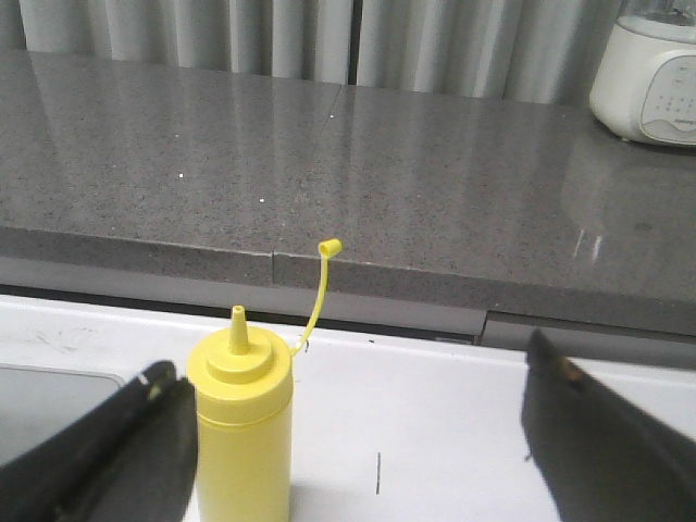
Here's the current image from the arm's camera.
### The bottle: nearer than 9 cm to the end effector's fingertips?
no

